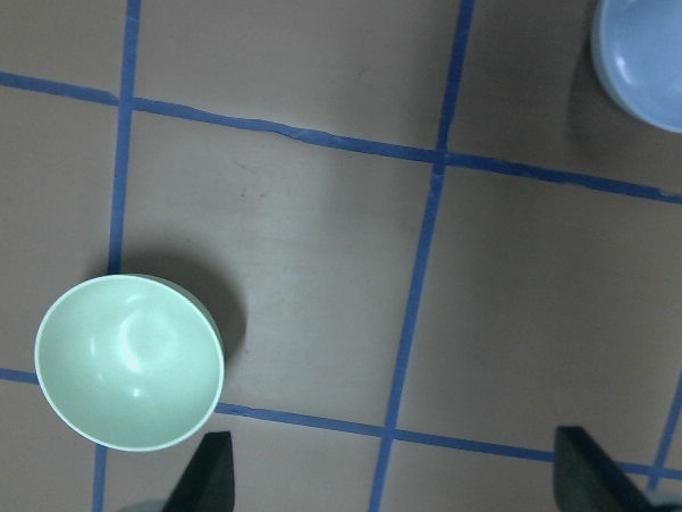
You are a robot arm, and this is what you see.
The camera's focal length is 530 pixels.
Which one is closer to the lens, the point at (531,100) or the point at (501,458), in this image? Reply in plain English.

Looks like the point at (531,100).

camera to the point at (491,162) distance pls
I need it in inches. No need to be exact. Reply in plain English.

16 inches from the camera.

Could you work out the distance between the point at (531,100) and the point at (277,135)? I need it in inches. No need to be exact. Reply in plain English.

roughly 8 inches

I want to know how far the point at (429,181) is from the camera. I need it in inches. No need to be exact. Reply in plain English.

Looks like 16 inches.

